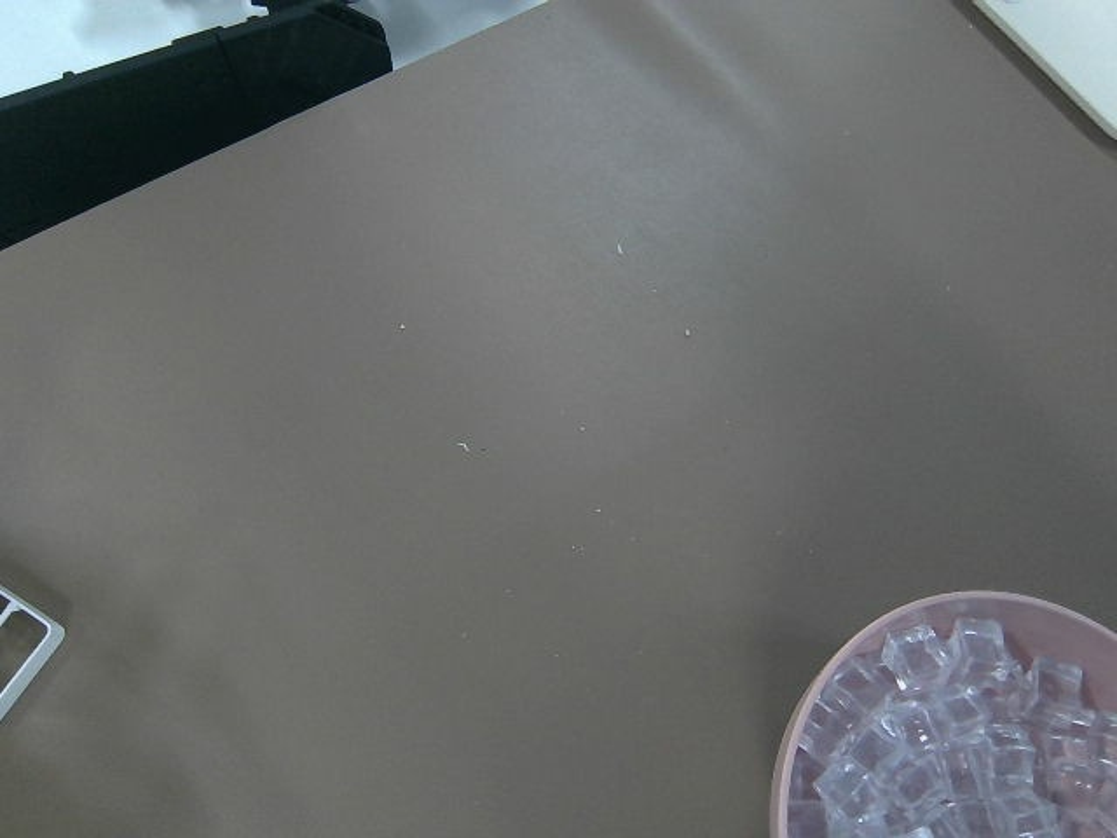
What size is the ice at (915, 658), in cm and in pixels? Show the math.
Real size ≈ 2.6 cm
Edges: (893, 670), (944, 644)
Size in the image = √((944 − 893)² + (670 − 644)²) = 57 px
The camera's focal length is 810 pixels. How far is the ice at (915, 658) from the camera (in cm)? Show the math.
Distance from the camera = focal length × real size / size in the image = 810 × 2.6 / 57 = 36.9 cm
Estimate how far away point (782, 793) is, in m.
0.32
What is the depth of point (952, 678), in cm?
37.3
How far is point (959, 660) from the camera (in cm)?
37.2
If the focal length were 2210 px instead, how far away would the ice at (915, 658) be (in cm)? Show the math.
Distance from the camera = focal length × real size / size in the image = 2210 × 2.6 / 57 = 100.8 cm
